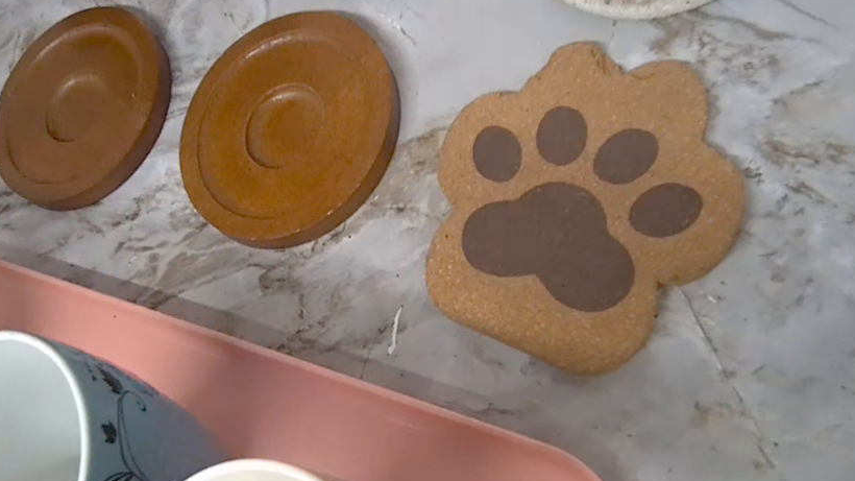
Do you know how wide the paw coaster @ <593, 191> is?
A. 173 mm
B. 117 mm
B. 117 mm
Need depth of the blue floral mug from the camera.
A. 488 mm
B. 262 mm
B. 262 mm
